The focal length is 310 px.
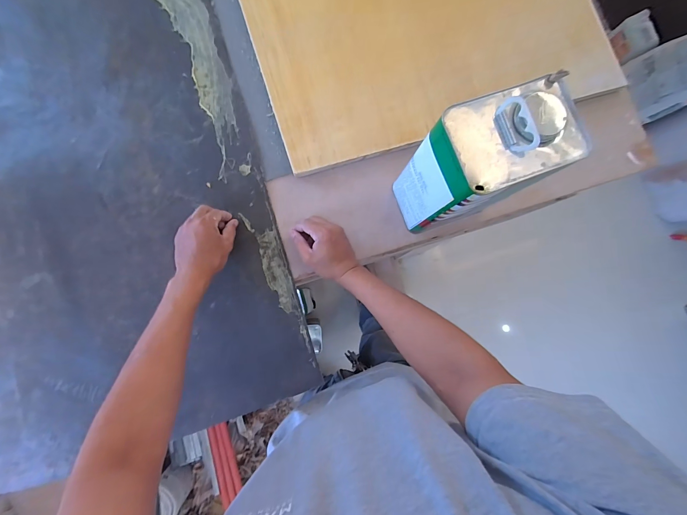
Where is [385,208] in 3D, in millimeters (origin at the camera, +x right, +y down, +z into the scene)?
(76, -89, 555)

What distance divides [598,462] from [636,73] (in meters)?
1.837

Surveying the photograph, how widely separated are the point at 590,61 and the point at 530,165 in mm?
491

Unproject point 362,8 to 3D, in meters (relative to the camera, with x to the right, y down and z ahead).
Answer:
(0.035, -0.465, 0.569)

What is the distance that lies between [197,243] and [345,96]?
36.1 cm

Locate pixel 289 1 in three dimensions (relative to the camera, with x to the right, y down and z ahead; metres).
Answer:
(-0.098, -0.469, 0.557)

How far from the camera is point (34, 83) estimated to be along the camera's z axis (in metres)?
0.508

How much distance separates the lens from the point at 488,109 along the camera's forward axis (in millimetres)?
350

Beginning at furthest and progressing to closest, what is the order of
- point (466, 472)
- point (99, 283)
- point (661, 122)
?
1. point (661, 122)
2. point (99, 283)
3. point (466, 472)

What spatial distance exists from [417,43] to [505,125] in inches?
13.23

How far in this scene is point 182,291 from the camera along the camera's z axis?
409 millimetres

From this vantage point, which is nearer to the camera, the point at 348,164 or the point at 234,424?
the point at 348,164

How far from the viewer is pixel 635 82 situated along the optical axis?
1338 mm

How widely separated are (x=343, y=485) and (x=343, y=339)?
3.482 feet

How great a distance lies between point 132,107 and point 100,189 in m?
0.152

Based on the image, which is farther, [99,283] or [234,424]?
[234,424]

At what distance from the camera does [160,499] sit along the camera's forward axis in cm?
100.8

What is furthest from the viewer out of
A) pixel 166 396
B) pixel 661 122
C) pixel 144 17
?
pixel 661 122

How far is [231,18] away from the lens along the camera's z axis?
56.2 cm

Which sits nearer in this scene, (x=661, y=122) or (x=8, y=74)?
(x=8, y=74)

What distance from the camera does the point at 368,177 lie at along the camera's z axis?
1.810 feet

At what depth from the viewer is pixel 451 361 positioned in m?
0.356

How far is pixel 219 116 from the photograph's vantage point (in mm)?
539
